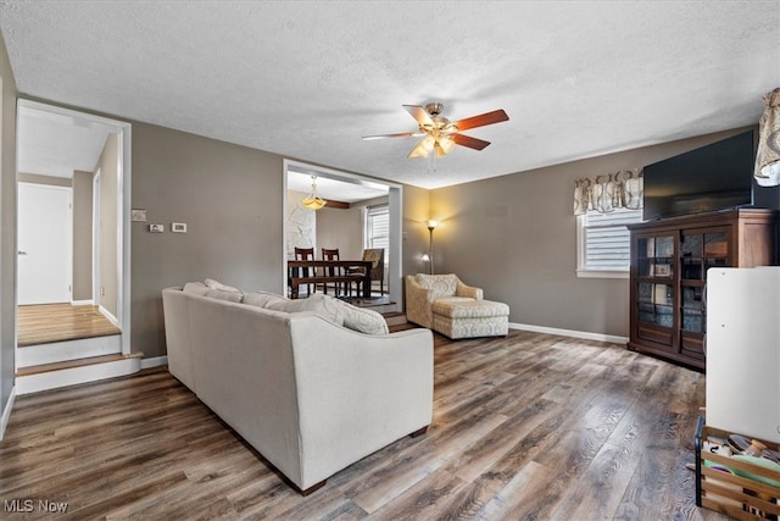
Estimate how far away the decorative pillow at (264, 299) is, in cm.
196.6
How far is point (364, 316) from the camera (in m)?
1.786
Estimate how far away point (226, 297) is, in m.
2.240
